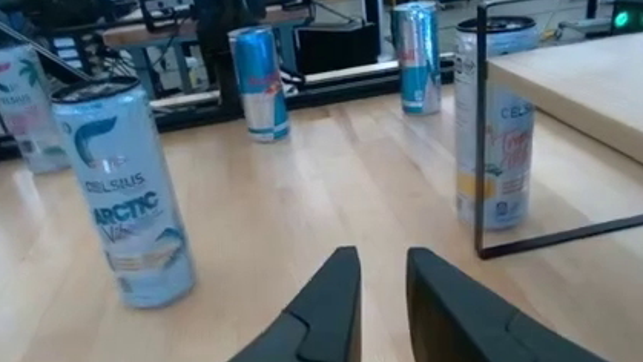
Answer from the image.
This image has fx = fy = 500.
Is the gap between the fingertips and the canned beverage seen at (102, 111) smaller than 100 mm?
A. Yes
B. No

B

